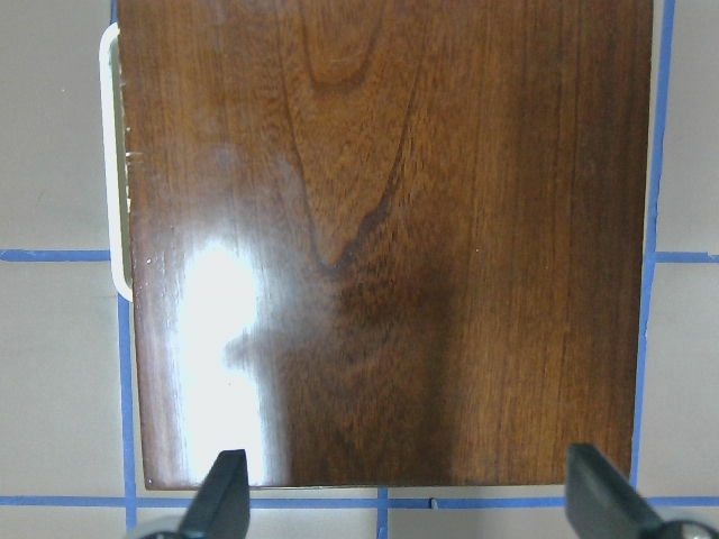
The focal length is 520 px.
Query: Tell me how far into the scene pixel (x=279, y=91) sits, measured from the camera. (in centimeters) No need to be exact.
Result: 25 centimeters.
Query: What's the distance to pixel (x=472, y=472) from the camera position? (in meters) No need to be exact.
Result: 0.28 meters.
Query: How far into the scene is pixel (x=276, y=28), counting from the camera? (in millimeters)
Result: 245 millimeters.
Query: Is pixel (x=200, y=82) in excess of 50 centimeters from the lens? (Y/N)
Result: N.
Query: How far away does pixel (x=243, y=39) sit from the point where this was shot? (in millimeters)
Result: 245 millimeters.
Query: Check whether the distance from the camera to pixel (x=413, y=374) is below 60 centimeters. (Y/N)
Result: Y.
